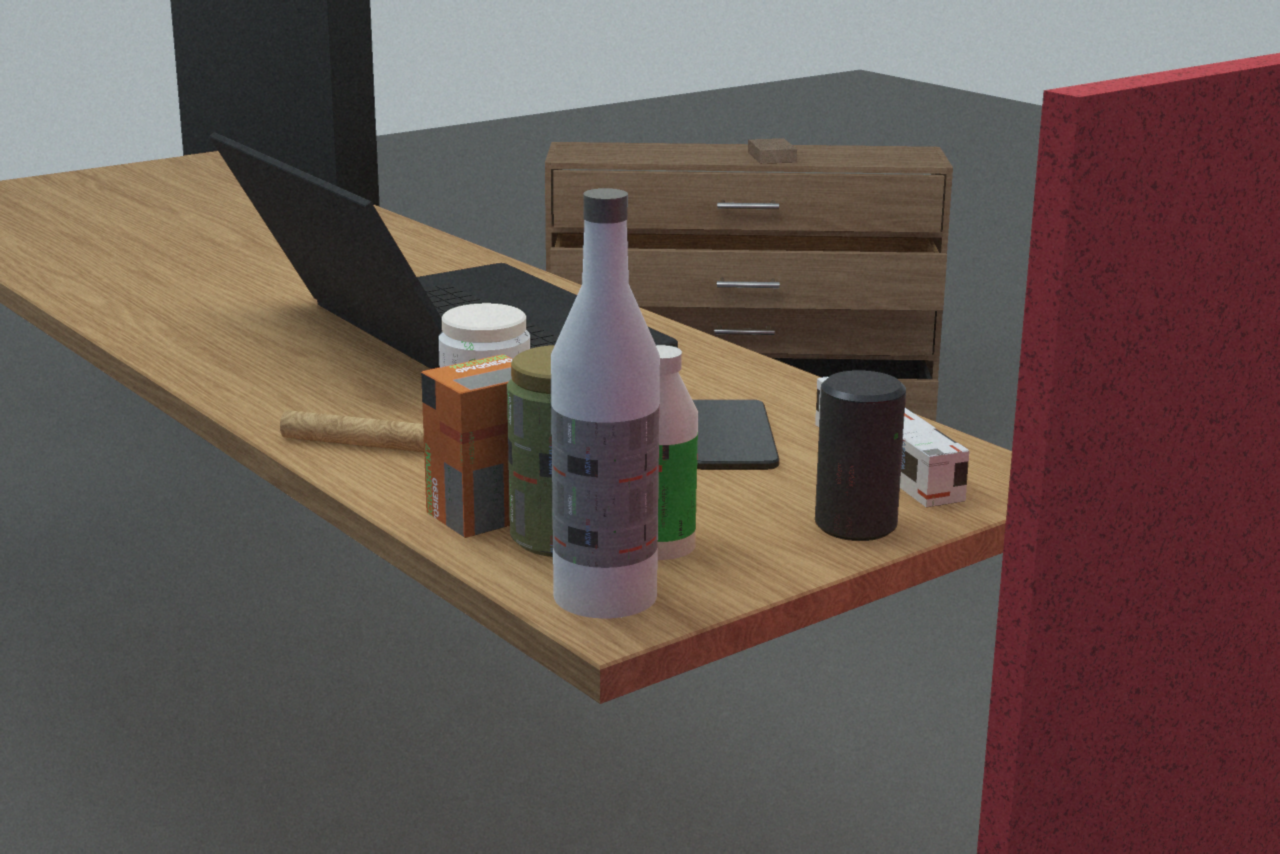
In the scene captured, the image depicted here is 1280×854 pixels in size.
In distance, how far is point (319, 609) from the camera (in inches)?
113.80

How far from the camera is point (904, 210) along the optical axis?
3236 millimetres

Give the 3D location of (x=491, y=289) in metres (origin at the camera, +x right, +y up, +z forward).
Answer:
(-0.166, 0.154, 2.014)

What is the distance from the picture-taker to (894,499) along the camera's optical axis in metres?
1.414

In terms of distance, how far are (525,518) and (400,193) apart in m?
4.286

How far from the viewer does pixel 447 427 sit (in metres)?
1.400

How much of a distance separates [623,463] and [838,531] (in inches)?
9.54

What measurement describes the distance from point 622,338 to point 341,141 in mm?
2251

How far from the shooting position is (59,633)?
280.6 centimetres

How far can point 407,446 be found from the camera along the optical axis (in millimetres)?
1574

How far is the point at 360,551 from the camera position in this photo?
3.098 meters

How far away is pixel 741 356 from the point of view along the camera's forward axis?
183.9 centimetres

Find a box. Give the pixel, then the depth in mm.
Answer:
(467, 444), 1389 mm

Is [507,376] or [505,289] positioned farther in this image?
[505,289]

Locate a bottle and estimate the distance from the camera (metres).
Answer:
(605,431), 1.237 metres

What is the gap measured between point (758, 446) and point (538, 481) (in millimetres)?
289

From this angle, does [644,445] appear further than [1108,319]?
Yes

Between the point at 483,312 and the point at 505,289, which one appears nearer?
the point at 483,312

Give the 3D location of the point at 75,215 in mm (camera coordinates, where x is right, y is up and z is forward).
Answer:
(-740, 277, 2359)
